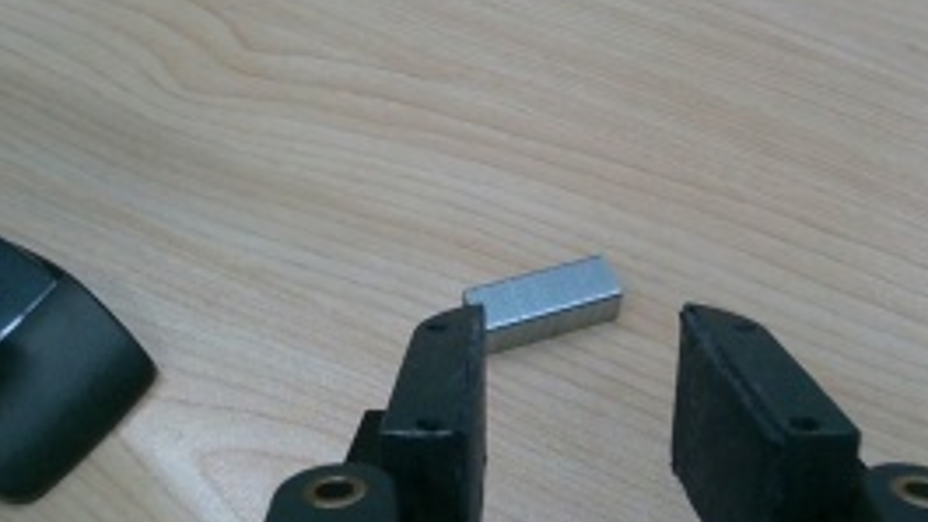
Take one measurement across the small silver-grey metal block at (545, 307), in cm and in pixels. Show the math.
Actual size ≈ 1.5 cm
Opposite edges: (536, 270), (553, 335)
Size in the image = √((553 - 536)² + (335 - 270)²) = 67 px
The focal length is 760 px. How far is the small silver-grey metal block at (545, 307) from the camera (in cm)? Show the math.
Distance = focal length × actual size / size in the image = 760 × 1.5 / 67 = 17.0 cm
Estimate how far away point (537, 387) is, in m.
0.171
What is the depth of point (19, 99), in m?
0.224
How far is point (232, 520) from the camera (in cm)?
15.1
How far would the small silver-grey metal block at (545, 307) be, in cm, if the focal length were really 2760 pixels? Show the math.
Distance = focal length × actual size / size in the image = 2760 × 1.5 / 67 = 61.8 cm
